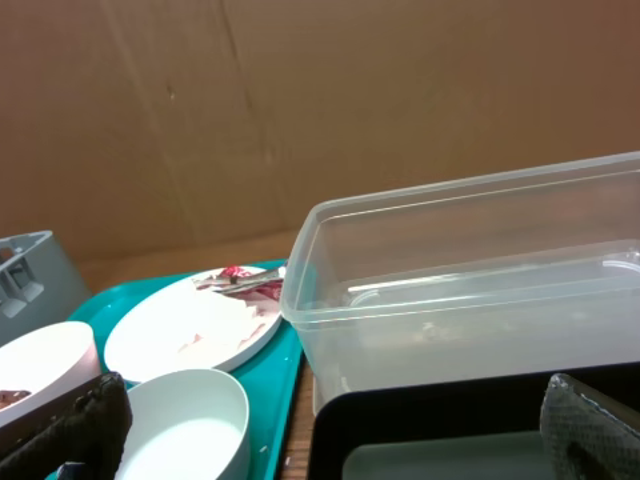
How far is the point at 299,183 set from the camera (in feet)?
2.009

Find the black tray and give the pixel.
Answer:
(446, 414)

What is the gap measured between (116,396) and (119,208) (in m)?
0.637

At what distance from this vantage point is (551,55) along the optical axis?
501mm

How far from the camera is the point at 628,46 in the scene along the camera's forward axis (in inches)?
19.19

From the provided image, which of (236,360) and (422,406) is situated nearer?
(422,406)

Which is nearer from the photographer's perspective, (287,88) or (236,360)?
(236,360)

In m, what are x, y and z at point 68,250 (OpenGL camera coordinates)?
(-0.409, -0.016, -0.715)

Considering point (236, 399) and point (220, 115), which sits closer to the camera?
point (236, 399)

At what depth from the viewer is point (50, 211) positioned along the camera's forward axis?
684 millimetres

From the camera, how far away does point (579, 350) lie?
0.882ft

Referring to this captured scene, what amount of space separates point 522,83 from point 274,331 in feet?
1.369

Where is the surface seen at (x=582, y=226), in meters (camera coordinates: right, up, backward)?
(0.247, 0.013, -0.397)

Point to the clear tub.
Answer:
(512, 279)

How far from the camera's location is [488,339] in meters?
0.267

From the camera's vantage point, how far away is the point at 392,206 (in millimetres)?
407

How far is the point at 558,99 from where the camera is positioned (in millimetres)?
522

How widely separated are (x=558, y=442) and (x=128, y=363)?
0.411 m

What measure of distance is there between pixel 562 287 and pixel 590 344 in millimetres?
58
